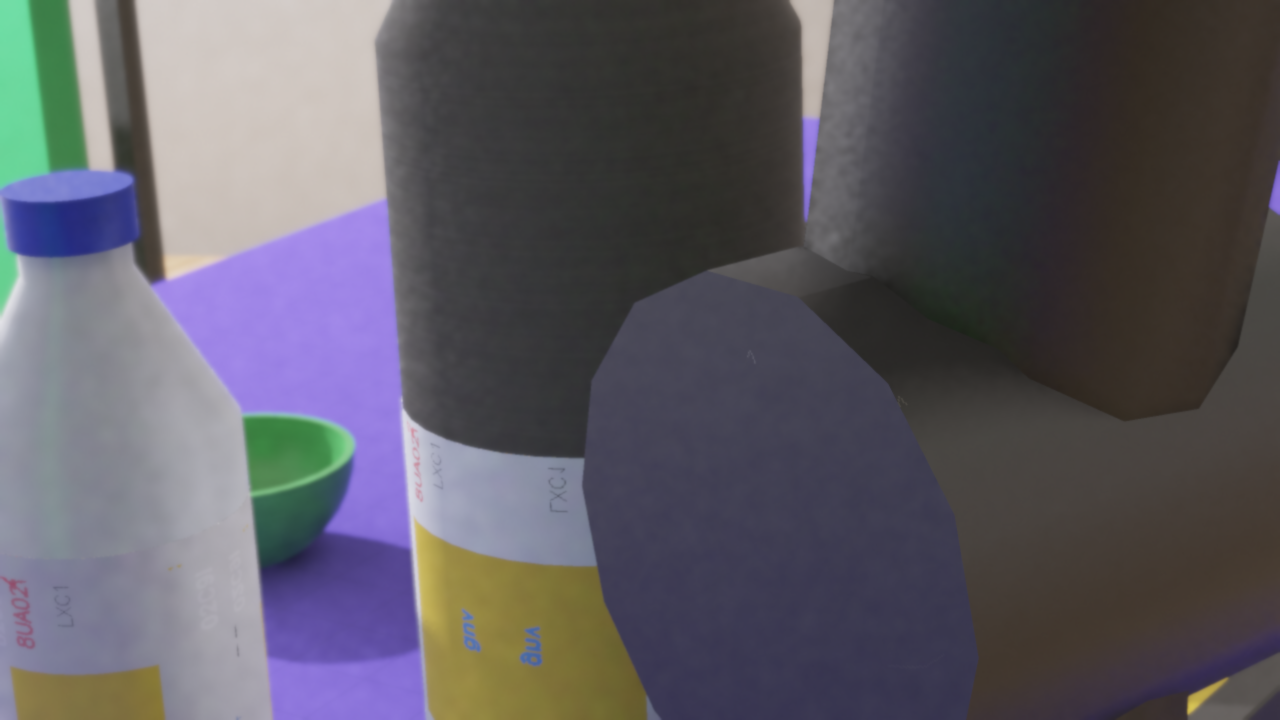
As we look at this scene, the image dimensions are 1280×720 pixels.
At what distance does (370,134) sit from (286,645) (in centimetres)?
291.4

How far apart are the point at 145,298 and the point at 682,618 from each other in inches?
7.38

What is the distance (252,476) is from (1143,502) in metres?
0.529

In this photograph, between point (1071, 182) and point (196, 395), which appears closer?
point (1071, 182)

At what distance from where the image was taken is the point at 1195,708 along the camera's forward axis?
571 mm

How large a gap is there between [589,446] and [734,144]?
7.2cm

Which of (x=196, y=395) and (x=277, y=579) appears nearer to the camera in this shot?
(x=196, y=395)

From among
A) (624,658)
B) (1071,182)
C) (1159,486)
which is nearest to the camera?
(1071,182)

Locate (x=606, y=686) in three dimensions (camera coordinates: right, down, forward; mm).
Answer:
(-7, 67, 450)

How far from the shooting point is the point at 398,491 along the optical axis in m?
0.844

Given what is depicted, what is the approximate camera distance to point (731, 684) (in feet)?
1.219

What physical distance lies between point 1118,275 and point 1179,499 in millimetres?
41

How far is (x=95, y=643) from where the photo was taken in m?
0.503

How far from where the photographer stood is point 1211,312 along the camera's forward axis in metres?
0.342

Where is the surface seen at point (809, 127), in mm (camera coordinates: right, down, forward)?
(110, -151, 1428)

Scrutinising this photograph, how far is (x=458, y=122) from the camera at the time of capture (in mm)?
421

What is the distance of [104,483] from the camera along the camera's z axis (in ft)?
1.613

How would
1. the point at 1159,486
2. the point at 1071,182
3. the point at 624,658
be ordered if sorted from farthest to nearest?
the point at 624,658 > the point at 1159,486 > the point at 1071,182

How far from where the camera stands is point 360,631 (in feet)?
2.380

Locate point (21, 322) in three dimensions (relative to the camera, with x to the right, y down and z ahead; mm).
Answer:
(-141, -9, 500)

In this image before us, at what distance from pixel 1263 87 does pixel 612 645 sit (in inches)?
7.26

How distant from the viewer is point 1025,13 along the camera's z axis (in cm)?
31.4

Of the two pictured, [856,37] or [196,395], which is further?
[196,395]
